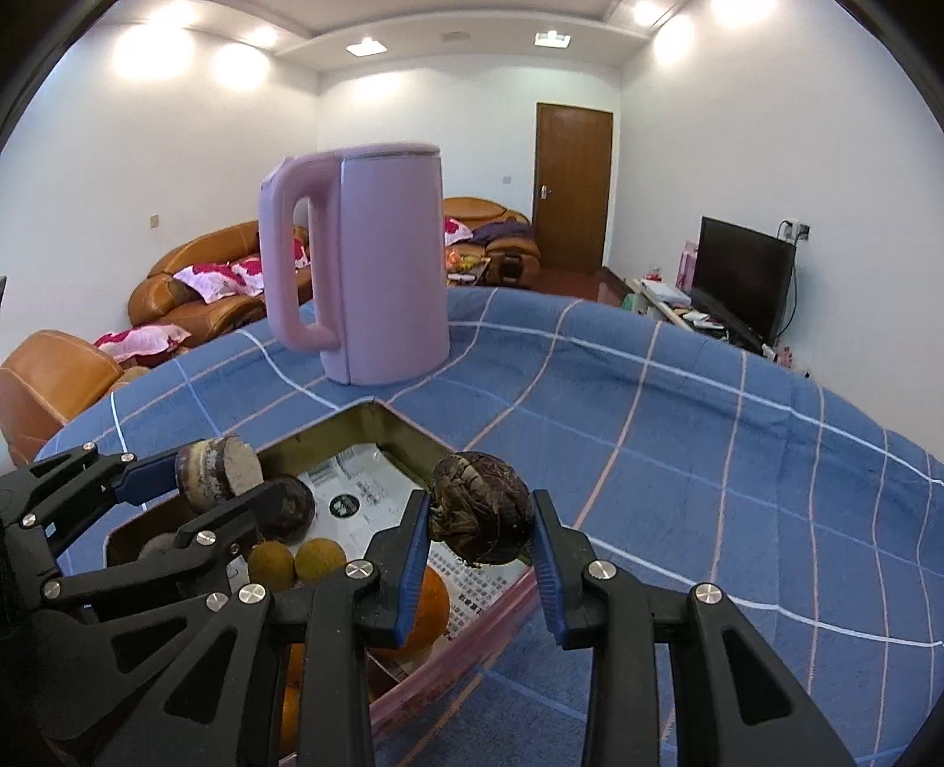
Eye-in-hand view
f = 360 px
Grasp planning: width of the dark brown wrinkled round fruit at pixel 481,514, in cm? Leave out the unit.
3.1
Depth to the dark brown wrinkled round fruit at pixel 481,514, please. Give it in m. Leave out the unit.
0.101
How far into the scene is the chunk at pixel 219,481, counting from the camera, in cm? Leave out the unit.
11.3
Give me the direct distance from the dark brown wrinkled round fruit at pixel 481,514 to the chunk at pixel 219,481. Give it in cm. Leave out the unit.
10.2
